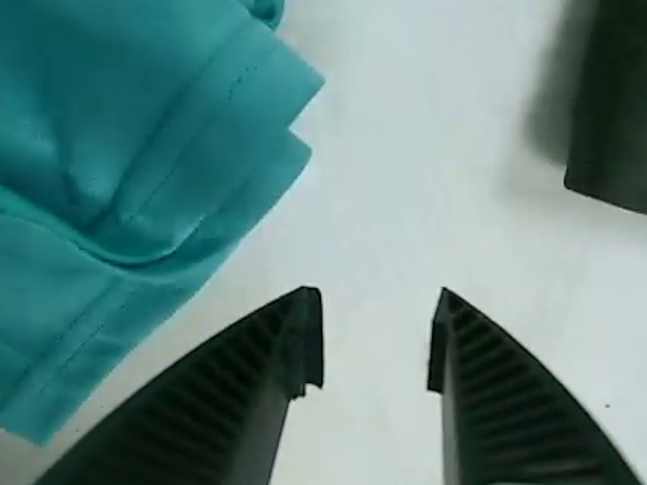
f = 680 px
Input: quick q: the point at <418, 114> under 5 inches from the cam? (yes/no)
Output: no
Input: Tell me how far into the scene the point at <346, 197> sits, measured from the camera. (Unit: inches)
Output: 7.1 inches
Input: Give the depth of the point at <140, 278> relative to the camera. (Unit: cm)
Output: 15.9 centimetres
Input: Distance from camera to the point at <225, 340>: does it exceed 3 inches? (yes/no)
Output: yes
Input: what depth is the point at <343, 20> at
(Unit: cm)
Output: 16.5 centimetres
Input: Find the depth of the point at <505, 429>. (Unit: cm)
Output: 9.2 centimetres
